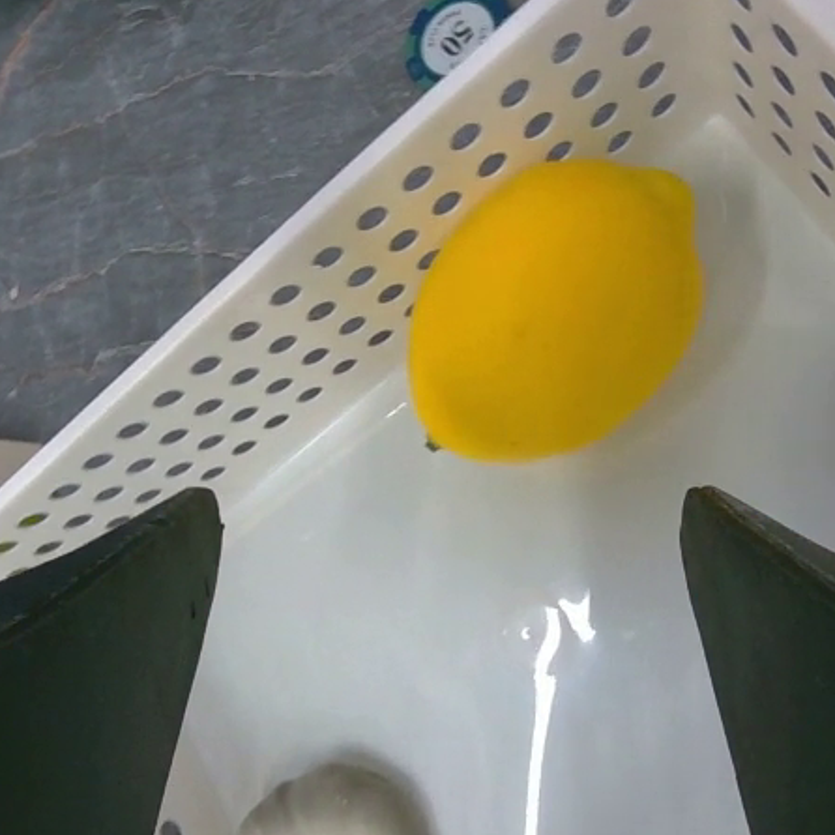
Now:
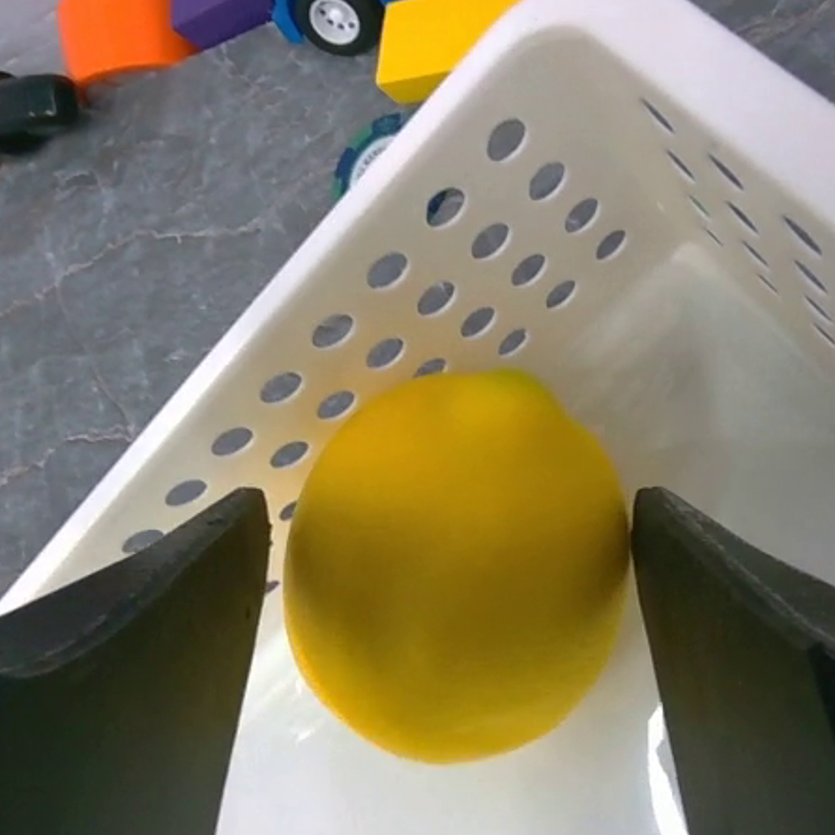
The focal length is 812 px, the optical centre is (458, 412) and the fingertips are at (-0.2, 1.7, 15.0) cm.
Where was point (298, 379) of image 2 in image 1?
[430, 172]
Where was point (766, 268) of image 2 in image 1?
[786, 126]
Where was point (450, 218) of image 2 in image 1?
[566, 57]
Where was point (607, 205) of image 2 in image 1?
[671, 70]
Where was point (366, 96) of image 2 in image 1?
out of view
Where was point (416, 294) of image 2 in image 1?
[527, 118]
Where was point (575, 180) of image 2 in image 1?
[655, 44]
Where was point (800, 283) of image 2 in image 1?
[814, 136]
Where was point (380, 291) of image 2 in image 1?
[506, 109]
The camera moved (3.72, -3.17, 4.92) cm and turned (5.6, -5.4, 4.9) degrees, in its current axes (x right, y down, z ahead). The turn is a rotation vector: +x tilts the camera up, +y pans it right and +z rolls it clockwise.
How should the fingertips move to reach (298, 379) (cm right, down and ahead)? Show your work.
Match in image 1: (430, 172)
Lens distortion: small
With the camera's turn undone = (430, 172) rotated by (-5.6, 5.4, -4.9) degrees = (490, 256)
Parallax in x = 490 - 298 = 192 px
Pixels from centre = 490 - 458 = 32 px
Depth = (focal length * move right - pixels from centre * move ahead) / parallax = (812 * 3.72 - 32 * 4.92) / 192 = (3020.64 - 157.44) / 192 = 2863.2 / 192 = 14.9 cm
Right of the camera = (x - centre x) * depth / focal length = (298 - 458) * 14.9 / 812 = -2.9 cm
Down from the camera = (y - centre y) * depth / focal length = (379 - 412) * 14.9 / 812 = -0.6 cm
Offset = (right, down, depth) - fingertips = (-2.9, -0.6, 14.9) - (-0.2, 1.7, 15.0) = (-2.7, -2.3, -0.1) cm
Between the fingers? no
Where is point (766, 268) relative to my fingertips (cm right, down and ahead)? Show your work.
Match in image 1: (786, 126)
Lens distortion: small
With the camera's turn undone = (786, 126) rotated by (-5.6, 5.4, -4.9) degrees = (844, 172)
Parallax in y = 172 - 268 = -96 px
Pixels from centre = 172 - 412 = -240 px
Depth = (focal length * move down - pixels from centre * move ahead) / parallax = (812 * (-3.17) - (-240) * 4.92) / (-96) = (-2574.04 - (-1180.8)) / (-96) = -1393.24 / (-96) = 14.5 cm
Right of the camera = (x - centre x) * depth / focal length = (766 - 458) * 14.5 / 812 = 5.5 cm
Down from the camera = (y - centre y) * depth / focal length = (268 - 412) * 14.5 / 812 = -2.6 cm
Offset = (right, down, depth) - fingertips = (5.5, -2.6, 14.5) - (-0.2, 1.7, 15.0) = (5.7, -4.3, -0.5) cm
Between the fingers? no
